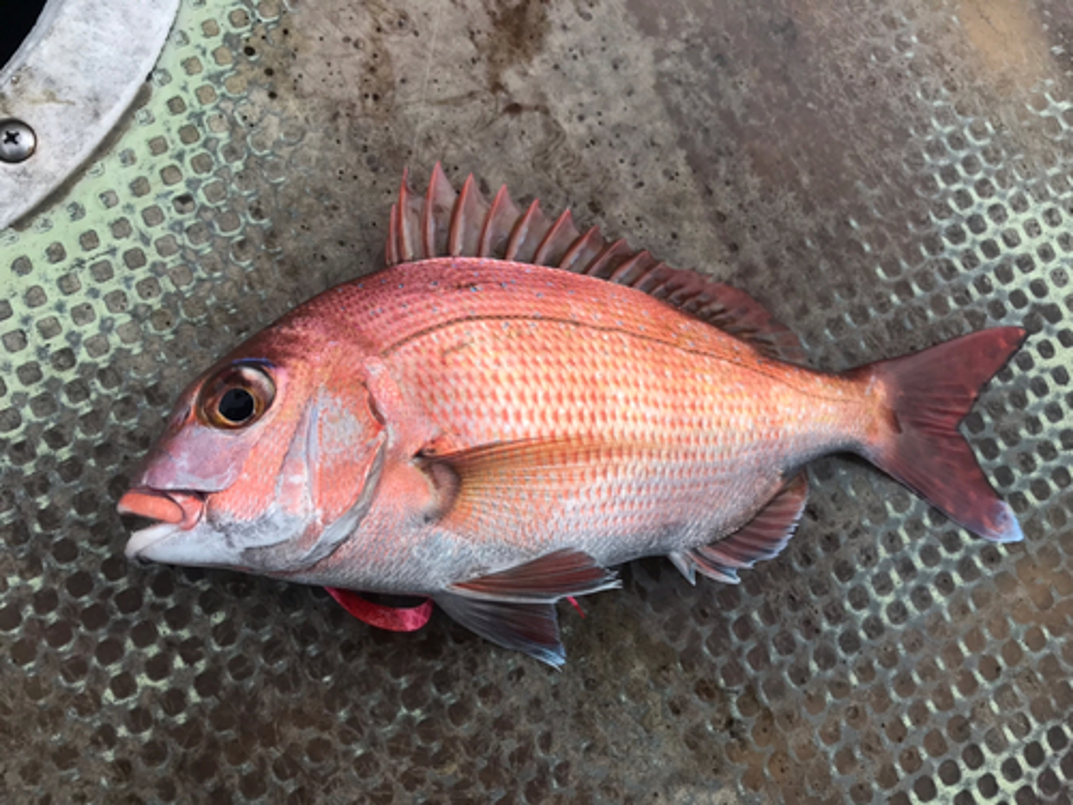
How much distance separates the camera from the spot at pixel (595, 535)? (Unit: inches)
14.1 inches
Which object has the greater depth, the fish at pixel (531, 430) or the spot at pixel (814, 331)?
The spot at pixel (814, 331)
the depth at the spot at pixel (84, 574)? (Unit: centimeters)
38.0 centimeters
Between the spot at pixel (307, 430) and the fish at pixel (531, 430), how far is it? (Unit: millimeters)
75 millimeters
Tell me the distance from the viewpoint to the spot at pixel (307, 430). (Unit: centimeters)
32.2 centimeters
